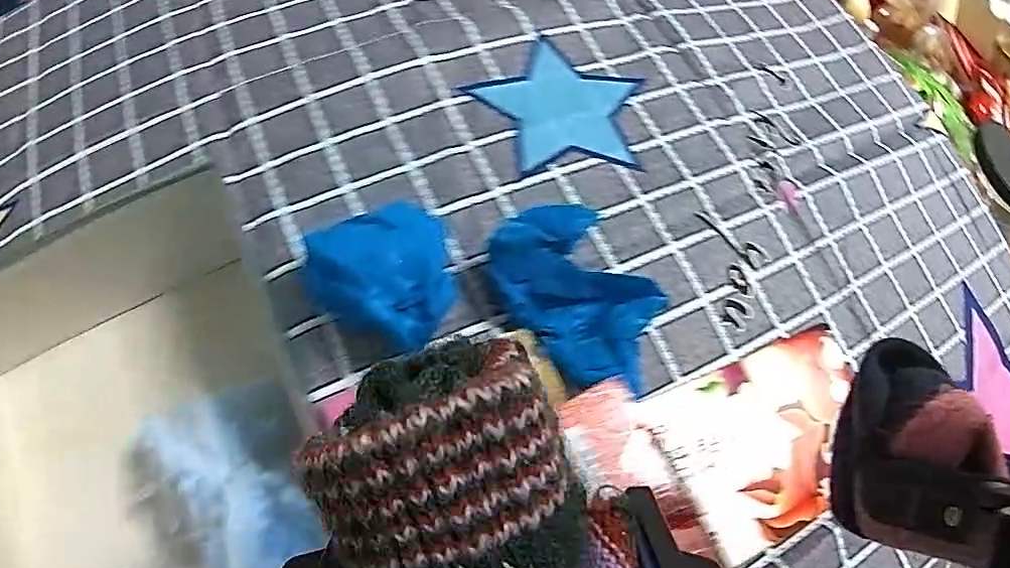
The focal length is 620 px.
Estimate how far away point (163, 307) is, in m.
0.32
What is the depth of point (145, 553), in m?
0.28
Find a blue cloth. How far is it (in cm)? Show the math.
Position in the image: (591, 318)
Opposite edges: (513, 218), (638, 363)
Span in pixels = √((638 - 513)² + (363 - 218)²) = 191 px
Actual span ≈ 10.0 cm
Distance = focal length · actual span / span in pixels = 620 · 10.0 / 191 = 32.5 cm
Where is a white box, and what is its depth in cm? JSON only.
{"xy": [37, 368], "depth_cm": 30.1}
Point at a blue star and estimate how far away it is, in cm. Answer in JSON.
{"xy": [563, 109], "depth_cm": 40.4}
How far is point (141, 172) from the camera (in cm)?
35.2
